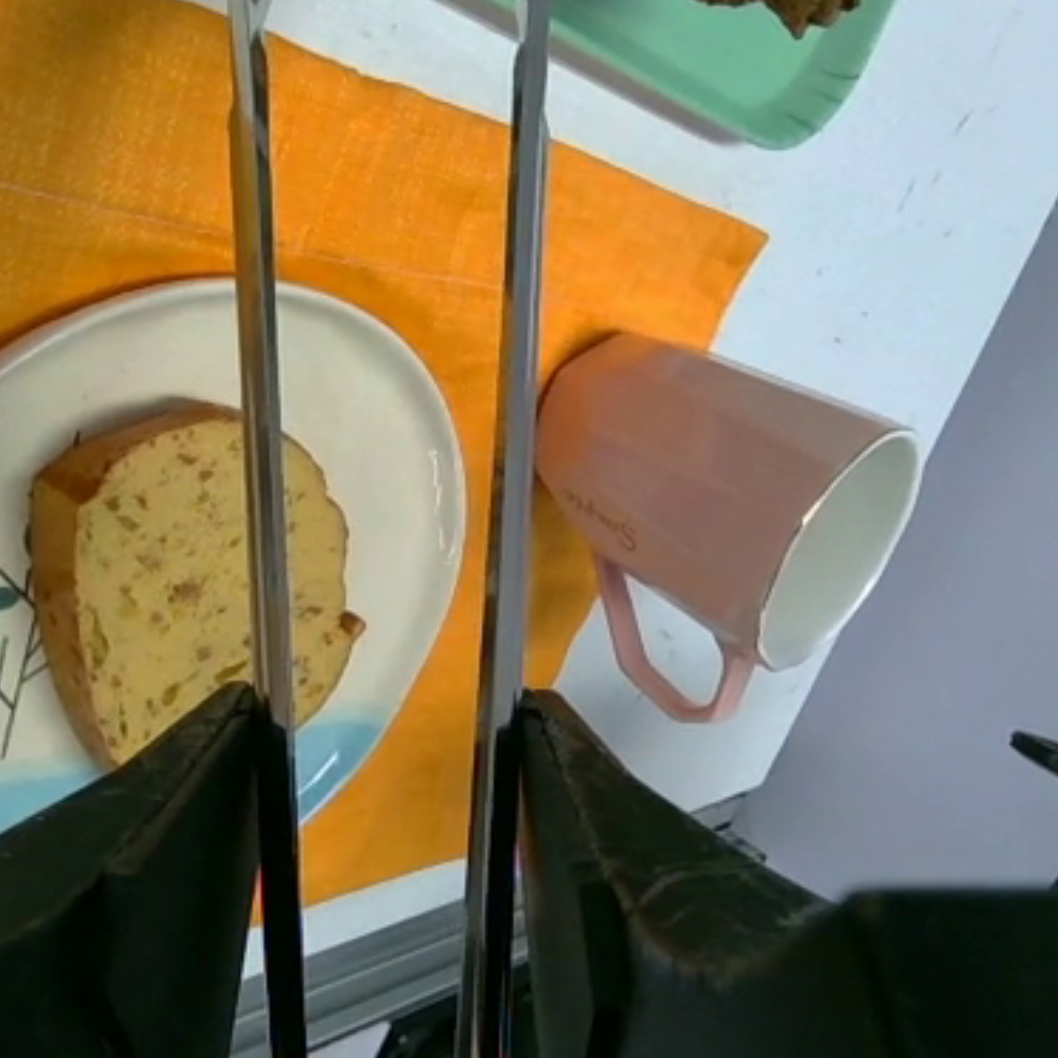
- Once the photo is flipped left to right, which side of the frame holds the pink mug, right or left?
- Left
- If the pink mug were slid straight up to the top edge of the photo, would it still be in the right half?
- Yes
